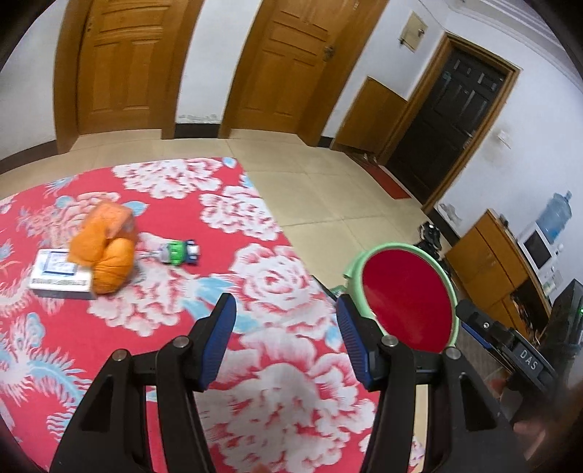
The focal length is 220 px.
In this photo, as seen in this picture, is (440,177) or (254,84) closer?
(254,84)

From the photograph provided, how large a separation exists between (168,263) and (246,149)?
155.2 cm

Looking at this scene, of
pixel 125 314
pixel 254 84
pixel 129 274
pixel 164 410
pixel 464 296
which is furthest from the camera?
pixel 254 84

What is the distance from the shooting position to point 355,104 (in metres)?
1.790

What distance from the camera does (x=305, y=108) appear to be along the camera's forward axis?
1.930 m

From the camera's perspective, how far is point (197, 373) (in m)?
0.062

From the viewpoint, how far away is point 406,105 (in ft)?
6.349

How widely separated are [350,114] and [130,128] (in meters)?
1.970

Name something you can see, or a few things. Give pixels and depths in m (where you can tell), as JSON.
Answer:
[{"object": "worktop", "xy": [273, 393], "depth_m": 0.162}, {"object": "orange wrapper", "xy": [106, 247], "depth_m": 0.150}, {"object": "small flat box", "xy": [60, 275]}, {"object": "little green bottle", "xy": [179, 253], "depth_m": 0.206}]

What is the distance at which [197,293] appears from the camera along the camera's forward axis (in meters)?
0.202

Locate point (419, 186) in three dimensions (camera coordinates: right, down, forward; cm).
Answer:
(148.2, -61.2, 218.3)

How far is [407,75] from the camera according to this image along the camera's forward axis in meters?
1.645

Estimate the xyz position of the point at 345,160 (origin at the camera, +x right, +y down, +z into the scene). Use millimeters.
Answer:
(568, -804, 2101)

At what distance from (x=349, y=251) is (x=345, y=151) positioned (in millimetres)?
1504

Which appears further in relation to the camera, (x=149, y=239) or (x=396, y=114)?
(x=396, y=114)

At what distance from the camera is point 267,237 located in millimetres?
284

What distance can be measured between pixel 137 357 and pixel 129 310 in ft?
0.432

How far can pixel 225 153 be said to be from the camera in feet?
4.740
